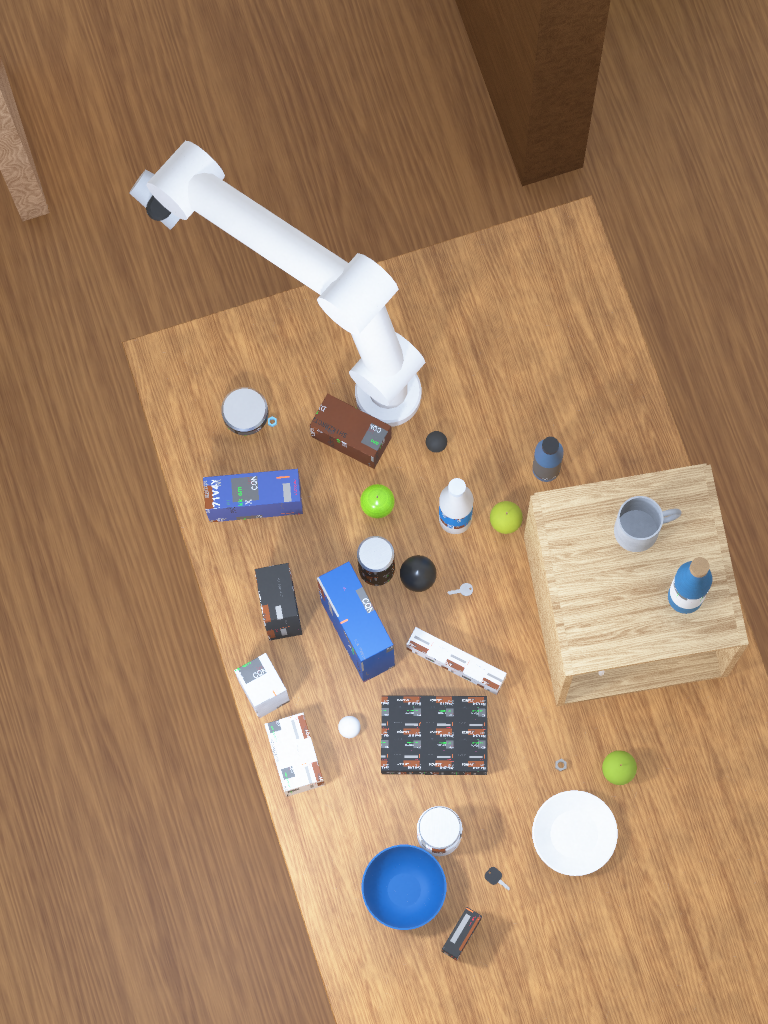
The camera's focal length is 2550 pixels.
Tell me how wide the ball at (418,573) is. In centimeters, please.
Answer:
Somewhere near 6 cm.
To pick up the box at (278,601), how wide is it across (centimeters)?
Answer:
About 6 cm across.
How far from the camera would you say the ball at (418,573) is (centimeters)?
Answer:
Roughly 455 cm from the viewpoint.
